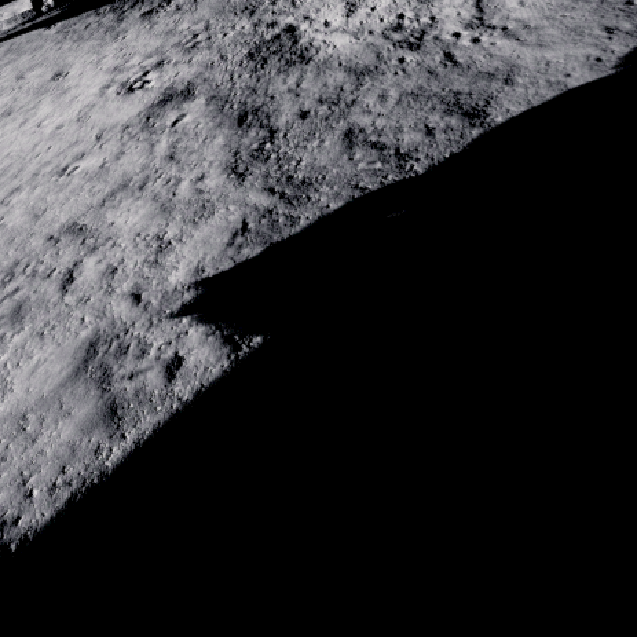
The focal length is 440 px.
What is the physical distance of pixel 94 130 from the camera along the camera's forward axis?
1469 centimetres

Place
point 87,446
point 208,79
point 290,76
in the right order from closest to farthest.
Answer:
point 87,446
point 290,76
point 208,79

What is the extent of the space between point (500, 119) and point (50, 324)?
35.7 ft

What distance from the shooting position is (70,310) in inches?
339

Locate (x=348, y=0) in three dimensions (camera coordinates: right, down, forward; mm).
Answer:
(1318, -14474, 19703)

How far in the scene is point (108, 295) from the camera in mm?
8780

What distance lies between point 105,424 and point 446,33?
16.1m

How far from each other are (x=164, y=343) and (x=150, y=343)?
0.96 ft

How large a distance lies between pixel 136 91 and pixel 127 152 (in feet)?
17.1

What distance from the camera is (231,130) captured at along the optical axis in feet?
43.0

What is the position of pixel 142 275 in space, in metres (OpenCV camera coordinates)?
(-3.79, -0.92, 9.05)

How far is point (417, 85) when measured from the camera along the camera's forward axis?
42.1ft

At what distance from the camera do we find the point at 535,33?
1343cm

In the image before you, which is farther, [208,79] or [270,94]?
[208,79]

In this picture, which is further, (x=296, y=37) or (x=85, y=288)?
(x=296, y=37)

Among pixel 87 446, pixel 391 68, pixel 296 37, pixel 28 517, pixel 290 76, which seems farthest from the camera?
pixel 296 37

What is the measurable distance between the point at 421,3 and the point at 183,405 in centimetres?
1904

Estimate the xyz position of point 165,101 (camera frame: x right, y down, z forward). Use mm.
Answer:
(-5658, -8040, 15432)

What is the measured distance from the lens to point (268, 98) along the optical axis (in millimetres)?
14196

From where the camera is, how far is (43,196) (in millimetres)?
12078

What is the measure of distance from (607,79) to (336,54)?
892cm

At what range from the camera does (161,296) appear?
8533 millimetres

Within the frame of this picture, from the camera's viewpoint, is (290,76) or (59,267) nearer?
(59,267)
